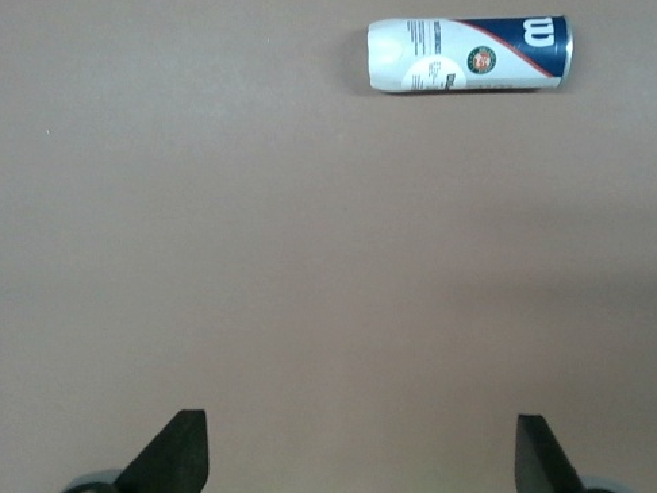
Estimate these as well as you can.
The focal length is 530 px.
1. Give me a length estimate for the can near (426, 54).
~21.3 centimeters.
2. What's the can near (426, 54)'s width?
~7.1 centimeters.
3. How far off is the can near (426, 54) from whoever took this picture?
~54.1 centimeters.
